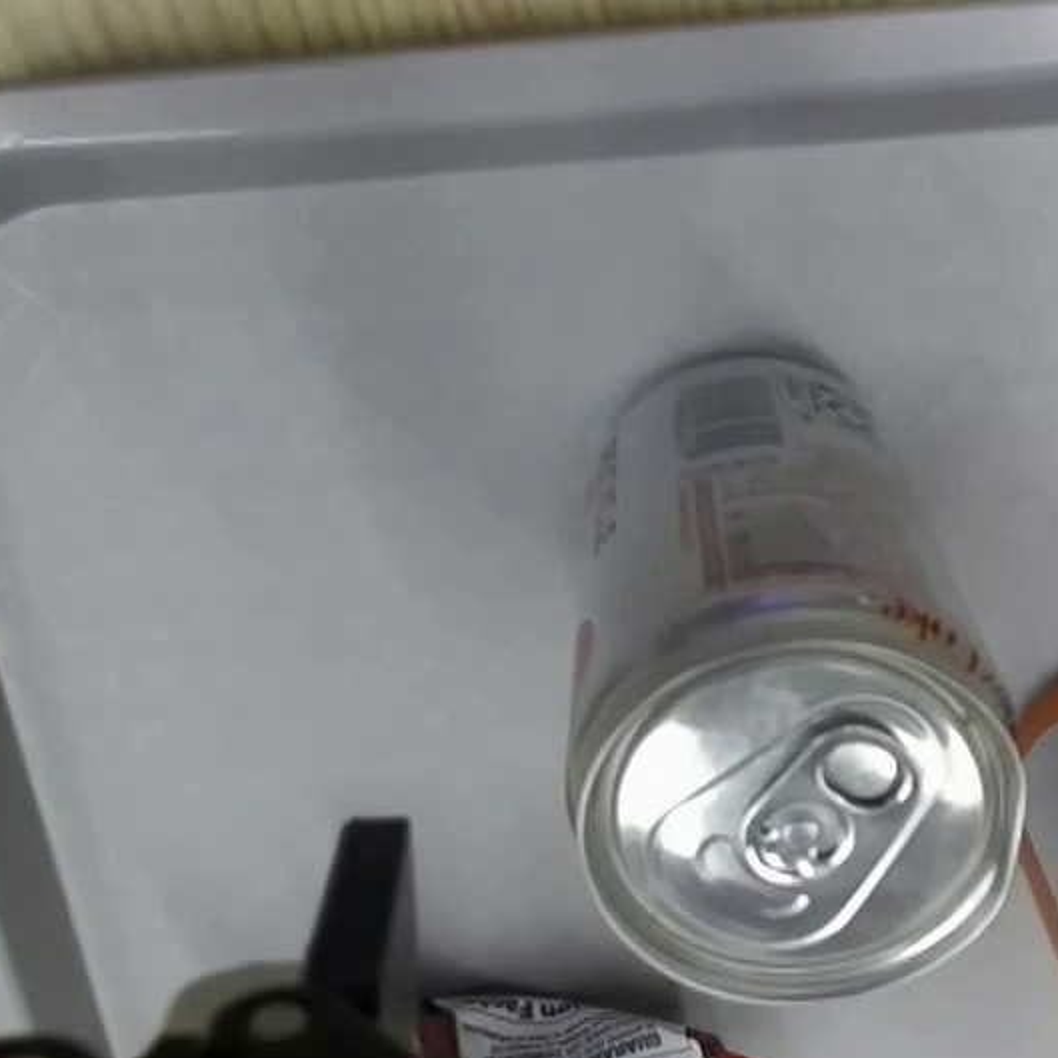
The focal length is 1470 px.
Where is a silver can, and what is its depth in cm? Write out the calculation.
Position in the image: (791, 767)
Endpoints: (573, 722), (970, 634)
Apparent size = √((970 − 573)² + (722 − 634)²) = 407 px
Physical size ≈ 4.8 cm
Depth = focal length × physical size ÷ apparent size = 1470 × 4.8 ÷ 407 = 17.3 cm
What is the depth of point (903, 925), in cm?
17.9
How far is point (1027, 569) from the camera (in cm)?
26.4
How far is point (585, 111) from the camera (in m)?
0.218
